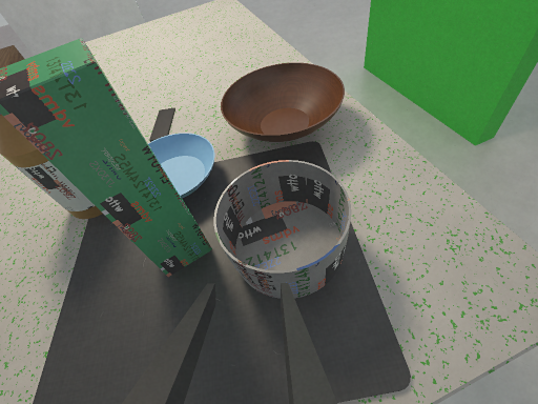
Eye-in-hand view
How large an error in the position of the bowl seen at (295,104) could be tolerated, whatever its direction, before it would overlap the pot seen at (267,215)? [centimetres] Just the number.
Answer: 5.1
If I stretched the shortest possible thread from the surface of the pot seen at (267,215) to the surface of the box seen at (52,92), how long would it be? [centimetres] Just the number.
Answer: 1.9
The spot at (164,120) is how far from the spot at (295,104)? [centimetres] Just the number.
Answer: 19.4
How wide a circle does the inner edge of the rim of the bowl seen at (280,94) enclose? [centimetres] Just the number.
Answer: 14.4
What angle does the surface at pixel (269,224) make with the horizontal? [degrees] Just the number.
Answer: 0
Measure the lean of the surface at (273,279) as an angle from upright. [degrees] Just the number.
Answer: 1
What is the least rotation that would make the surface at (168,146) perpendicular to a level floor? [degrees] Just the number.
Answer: 40
